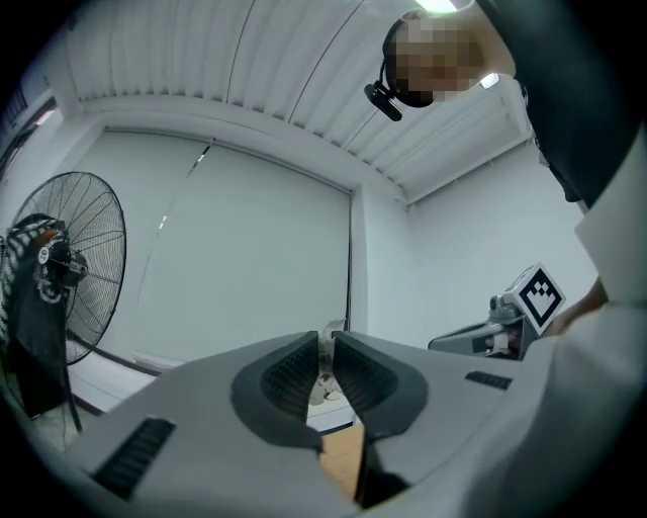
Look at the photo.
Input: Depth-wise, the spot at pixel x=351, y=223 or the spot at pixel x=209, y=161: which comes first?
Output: spot at pixel x=209, y=161
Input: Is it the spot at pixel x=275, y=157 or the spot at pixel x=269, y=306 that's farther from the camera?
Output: spot at pixel x=275, y=157
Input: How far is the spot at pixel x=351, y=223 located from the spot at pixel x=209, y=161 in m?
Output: 1.60
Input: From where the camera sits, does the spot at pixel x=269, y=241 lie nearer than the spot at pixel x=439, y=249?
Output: Yep.
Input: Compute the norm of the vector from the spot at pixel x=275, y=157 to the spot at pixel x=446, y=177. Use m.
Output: 2.17
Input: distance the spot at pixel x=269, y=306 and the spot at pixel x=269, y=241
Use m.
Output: 0.52
